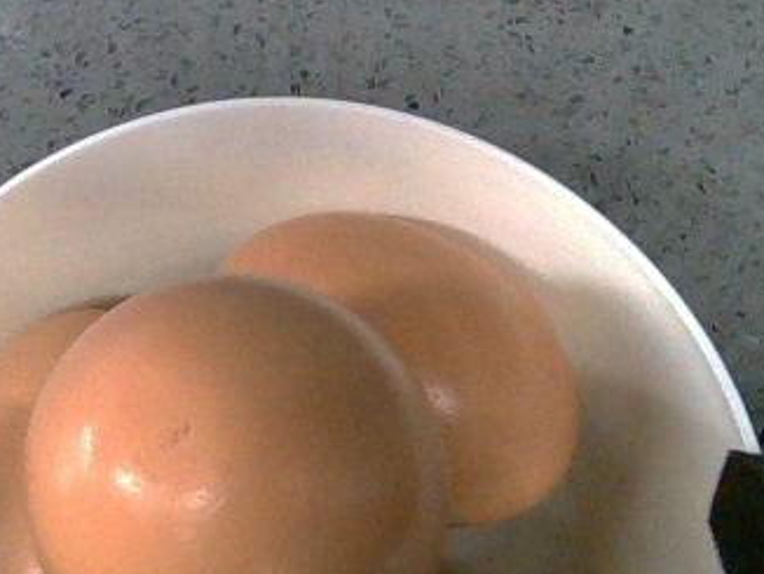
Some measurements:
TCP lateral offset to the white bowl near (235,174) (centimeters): left by 1.1
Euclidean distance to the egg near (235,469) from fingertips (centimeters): 2.4
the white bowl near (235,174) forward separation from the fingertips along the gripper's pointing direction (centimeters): 5.2
